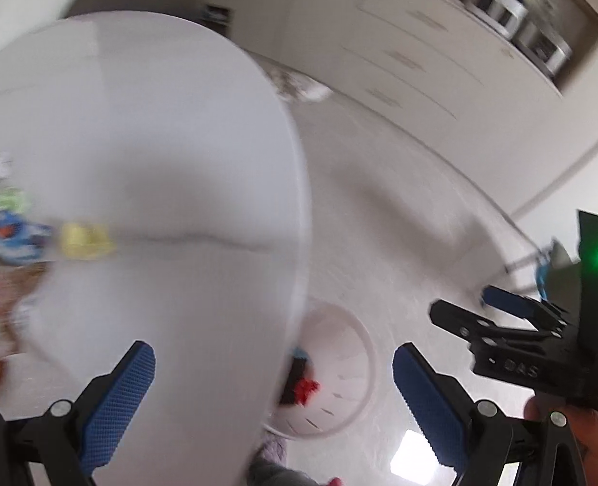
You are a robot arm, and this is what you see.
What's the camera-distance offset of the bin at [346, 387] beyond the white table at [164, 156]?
Taking the white table at [164, 156] as the reference, the bin at [346, 387] is farther away by 21.9cm.
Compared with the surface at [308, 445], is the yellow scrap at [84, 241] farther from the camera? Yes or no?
No.
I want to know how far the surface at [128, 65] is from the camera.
The picture puts the surface at [128, 65] at a depth of 37.2cm.
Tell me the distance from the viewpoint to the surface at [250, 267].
Measured from the camera, the surface at [250, 267] is 26.6cm away.
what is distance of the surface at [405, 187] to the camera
The estimated depth of the surface at [405, 187] from the camera is 151.6cm.
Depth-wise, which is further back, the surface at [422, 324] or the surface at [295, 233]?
Of the surface at [422, 324] and the surface at [295, 233], the one with the larger depth is the surface at [422, 324].
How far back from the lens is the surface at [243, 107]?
The surface at [243, 107] appears at a camera distance of 36.9cm.
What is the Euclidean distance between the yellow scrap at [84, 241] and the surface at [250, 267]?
The vector from the yellow scrap at [84, 241] to the surface at [250, 267] has a length of 15.7cm.
